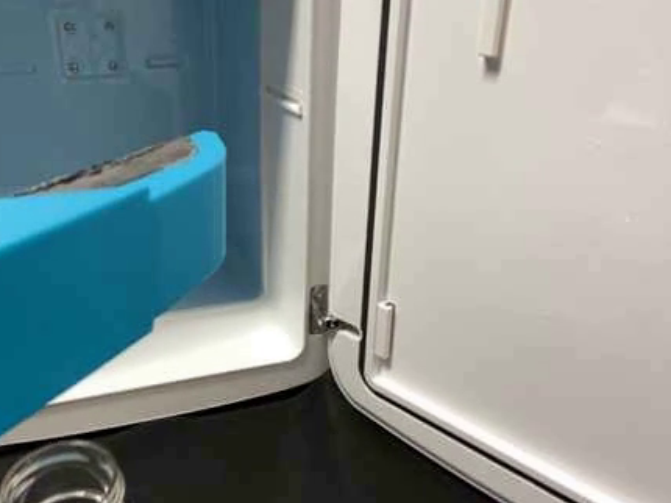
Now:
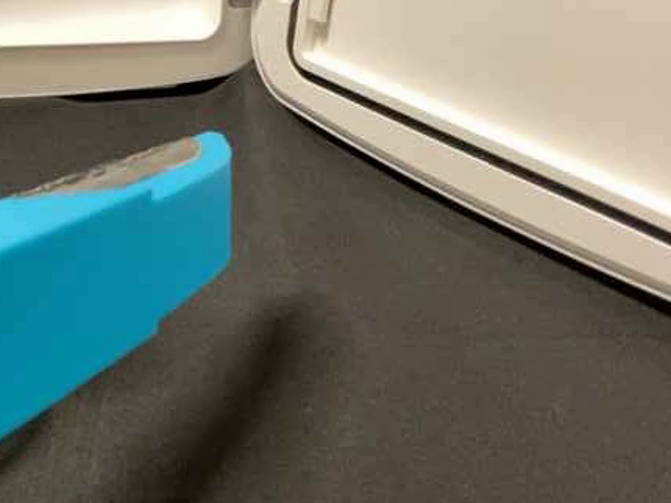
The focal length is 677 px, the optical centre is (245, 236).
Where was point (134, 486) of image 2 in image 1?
out of view
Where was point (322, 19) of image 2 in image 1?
[385, 356]
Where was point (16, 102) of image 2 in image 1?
[150, 424]
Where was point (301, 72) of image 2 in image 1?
[372, 390]
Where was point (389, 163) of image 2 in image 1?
[453, 471]
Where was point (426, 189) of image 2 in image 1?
[487, 496]
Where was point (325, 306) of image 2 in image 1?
out of view
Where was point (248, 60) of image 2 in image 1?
[327, 368]
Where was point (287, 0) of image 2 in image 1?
[356, 337]
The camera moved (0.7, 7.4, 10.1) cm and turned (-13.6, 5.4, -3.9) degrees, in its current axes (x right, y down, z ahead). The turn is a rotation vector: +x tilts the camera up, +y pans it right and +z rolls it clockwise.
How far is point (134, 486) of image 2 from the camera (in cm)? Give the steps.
Same point in image 1: out of view, so can't triangulate
Depth by eye ≈ 17.2 cm
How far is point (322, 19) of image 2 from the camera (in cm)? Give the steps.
Same point in image 1: (385, 356)
Lens distortion: small
With the camera's turn undone = (385, 356) rotated by (13.6, -5.4, 3.9) degrees = (315, 200)
Shift in y = 200 − 19 = 181 px
Pixels from centre = 200 − 236 = -36 px
Depth = (focal length × move down − pixels from centre × move ahead) / shift = (677 × 7.4 − (-36) × 10.1) / 181 = (5009.8 − (-363.6)) / 181 = 5373.4 / 181 = 29.7 cm
